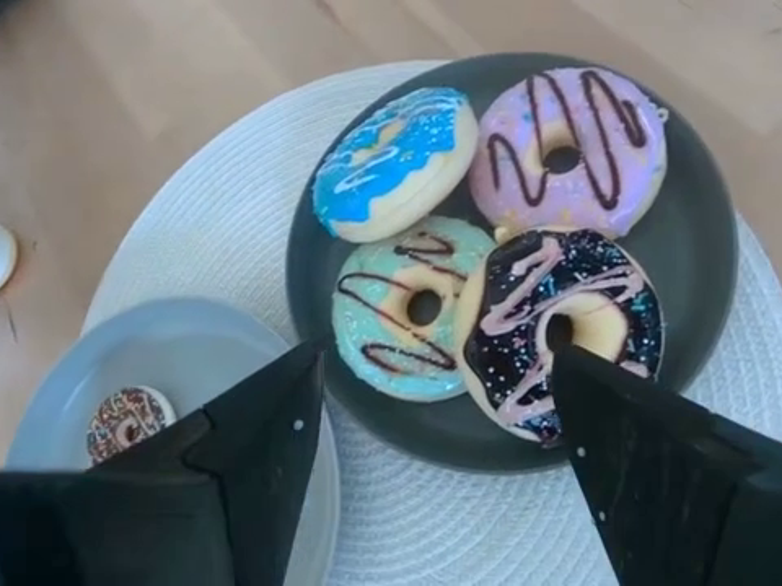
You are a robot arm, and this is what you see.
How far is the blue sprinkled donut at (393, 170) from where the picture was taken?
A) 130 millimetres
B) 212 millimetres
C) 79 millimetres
B
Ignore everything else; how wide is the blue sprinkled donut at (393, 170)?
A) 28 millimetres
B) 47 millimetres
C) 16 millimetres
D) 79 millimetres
D
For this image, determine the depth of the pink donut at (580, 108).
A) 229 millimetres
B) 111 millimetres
A
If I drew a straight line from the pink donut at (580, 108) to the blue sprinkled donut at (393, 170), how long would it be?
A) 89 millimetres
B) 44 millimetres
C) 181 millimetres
A
